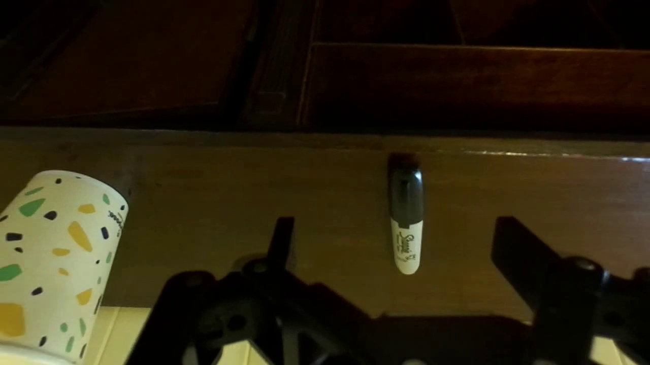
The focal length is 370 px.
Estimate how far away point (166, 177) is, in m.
0.244
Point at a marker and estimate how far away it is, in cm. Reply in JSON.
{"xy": [404, 174], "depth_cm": 22.0}
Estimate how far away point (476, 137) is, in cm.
20.6
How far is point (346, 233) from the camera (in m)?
0.293
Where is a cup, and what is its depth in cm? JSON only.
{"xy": [64, 216], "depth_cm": 22.3}
